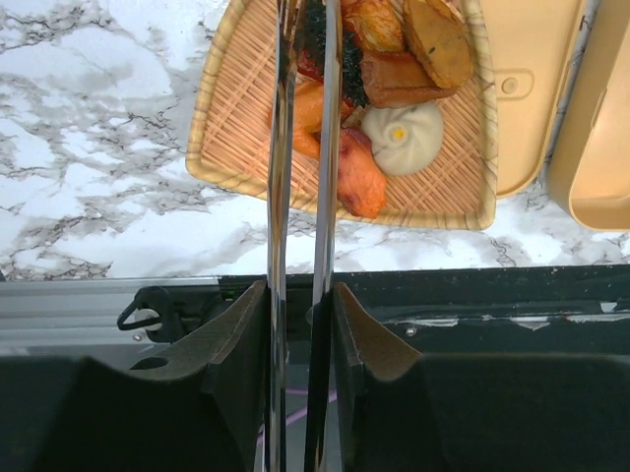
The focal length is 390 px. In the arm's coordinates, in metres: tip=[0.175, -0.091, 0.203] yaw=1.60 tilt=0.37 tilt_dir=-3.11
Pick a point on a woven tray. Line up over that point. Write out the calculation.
Woven tray: at (451, 196)
Spot straight below the gripper: (309, 159)
Error right in the image ≈ 0.105 m
Error up in the image ≈ -0.022 m
Image right, in the arm's axes = (cos(yaw), sin(yaw)) = (cos(1.60), sin(1.60)) = (-0.029, 1.000)
Image up, in the arm's axes = (-sin(yaw), cos(yaw)) = (-1.000, -0.029)
Move = error right * image right + error up * image up = 0.105 * (-0.029, 1.000) + (-0.022) * (-1.000, -0.029) = (0.019, 0.106) m
Goal = tip + move = (0.175, -0.091) + (0.019, 0.106) = (0.194, 0.015) m
Length of the move = sqrt(0.019^2 + 0.106^2) = 0.108 m
Lined up before moving (within 0.02 m)? 0.108 >= 0.02, so no
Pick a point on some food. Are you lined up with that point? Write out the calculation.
Food: at (406, 135)
Spot straight below the gripper: (309, 159)
Error right in the image ≈ 0.066 m
Error up in the image ≈ 0.025 m
Image right, in the arm's axes = (cos(yaw), sin(yaw)) = (cos(1.60), sin(1.60)) = (-0.029, 1.000)
Image up, in the arm's axes = (-sin(yaw), cos(yaw)) = (-1.000, -0.029)
Move = error right * image right + error up * image up = 0.066 * (-0.029, 1.000) + 0.025 * (-1.000, -0.029) = (-0.027, 0.065) m
Goal = tip + move = (0.175, -0.091) + (-0.027, 0.065) = (0.148, -0.026) m
Length of the move = sqrt((-0.027)^2 + 0.065^2) = 0.070 m
Lined up (within 0.02 m)? 0.070 >= 0.02, so no
